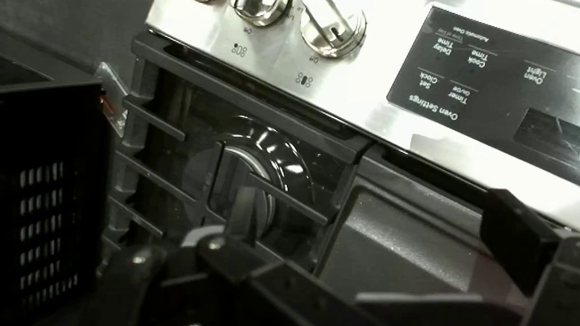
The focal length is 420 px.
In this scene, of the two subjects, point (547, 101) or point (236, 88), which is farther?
point (236, 88)

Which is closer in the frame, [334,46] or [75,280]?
[334,46]

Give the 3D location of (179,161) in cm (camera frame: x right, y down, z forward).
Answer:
(-11.6, -0.2, 44.1)

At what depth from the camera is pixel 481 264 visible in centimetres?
30.5

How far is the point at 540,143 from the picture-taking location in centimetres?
29.0

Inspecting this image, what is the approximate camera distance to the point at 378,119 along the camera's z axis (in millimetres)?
332

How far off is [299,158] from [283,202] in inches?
1.74

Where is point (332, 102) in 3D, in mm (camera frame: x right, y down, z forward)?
(35, -50, 346)

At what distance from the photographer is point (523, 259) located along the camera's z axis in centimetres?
13.2

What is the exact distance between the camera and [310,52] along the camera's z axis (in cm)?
35.2

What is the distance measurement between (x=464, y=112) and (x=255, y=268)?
257mm

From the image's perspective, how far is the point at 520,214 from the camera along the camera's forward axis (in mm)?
135

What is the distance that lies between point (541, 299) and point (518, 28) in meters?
0.26

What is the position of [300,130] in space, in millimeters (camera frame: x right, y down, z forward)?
(9, -27, 338)

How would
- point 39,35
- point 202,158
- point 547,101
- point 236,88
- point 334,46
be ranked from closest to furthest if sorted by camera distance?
point 547,101 < point 334,46 < point 236,88 < point 202,158 < point 39,35

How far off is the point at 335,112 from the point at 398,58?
6.4 cm

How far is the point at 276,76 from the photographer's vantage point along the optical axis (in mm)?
364

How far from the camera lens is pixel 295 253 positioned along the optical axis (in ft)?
1.28

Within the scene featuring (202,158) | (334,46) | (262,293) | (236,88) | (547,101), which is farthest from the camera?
(202,158)

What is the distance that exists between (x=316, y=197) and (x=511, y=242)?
23.4cm

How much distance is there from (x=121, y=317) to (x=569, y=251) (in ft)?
0.37

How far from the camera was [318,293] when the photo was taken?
89mm
